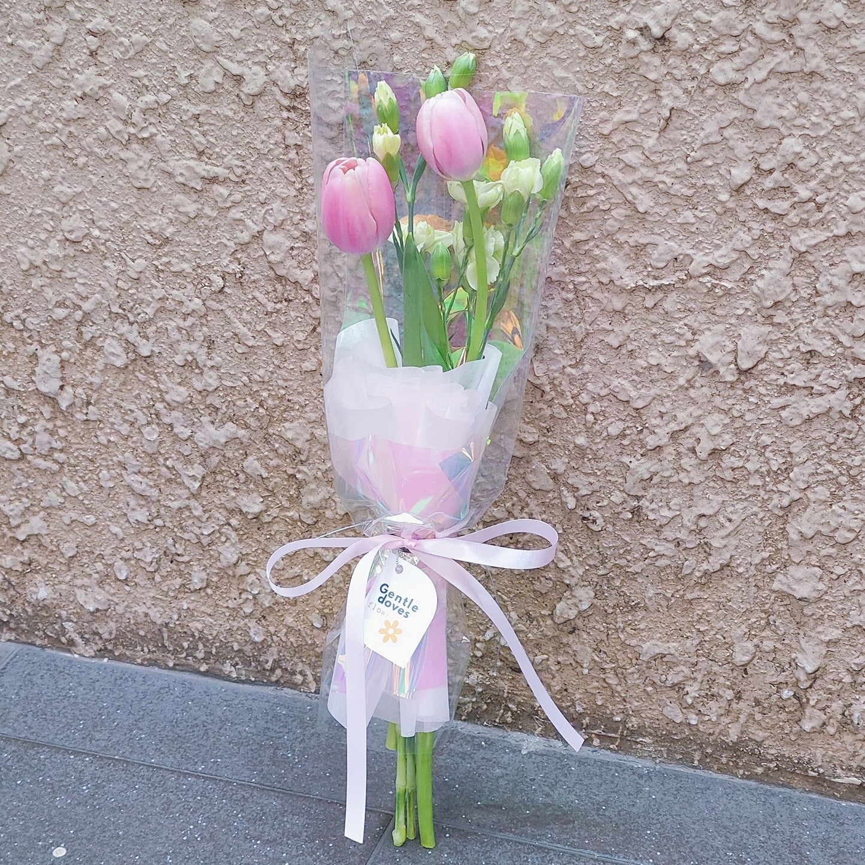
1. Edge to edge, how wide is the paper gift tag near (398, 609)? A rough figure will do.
approximately 0.04 m
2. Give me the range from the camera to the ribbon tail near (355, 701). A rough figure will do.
approximately 0.76 m
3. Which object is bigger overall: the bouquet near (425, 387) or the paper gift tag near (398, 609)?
the bouquet
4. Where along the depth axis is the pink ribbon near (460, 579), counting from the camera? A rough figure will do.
approximately 0.77 m
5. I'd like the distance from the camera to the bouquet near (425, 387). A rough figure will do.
approximately 0.72 m
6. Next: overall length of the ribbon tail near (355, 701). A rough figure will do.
approximately 0.16 m
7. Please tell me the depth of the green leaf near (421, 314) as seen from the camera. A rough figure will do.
approximately 0.74 m
